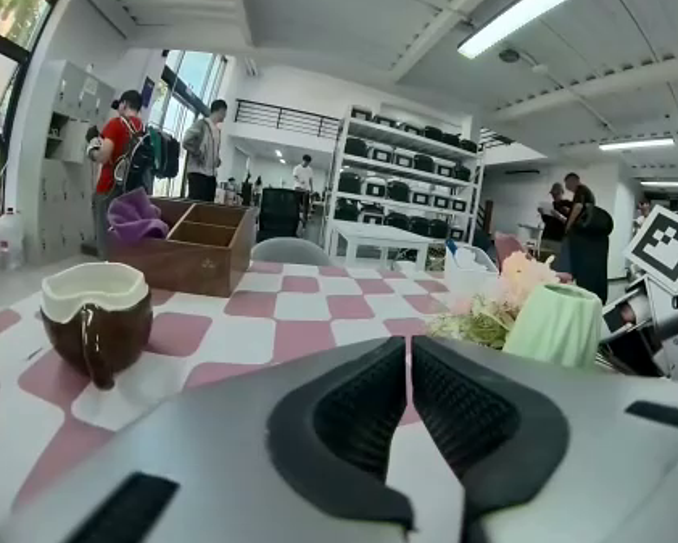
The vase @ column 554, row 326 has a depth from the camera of 0.3 feet.
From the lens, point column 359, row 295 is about 1.4 feet away.
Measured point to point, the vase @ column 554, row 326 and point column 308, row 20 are 10.9 feet apart.
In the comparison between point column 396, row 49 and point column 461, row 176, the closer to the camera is point column 396, row 49.
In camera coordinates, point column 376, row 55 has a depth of 7.7 feet.
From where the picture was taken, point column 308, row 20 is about 6.2 feet away.
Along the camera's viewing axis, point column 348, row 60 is 8.2 feet out.
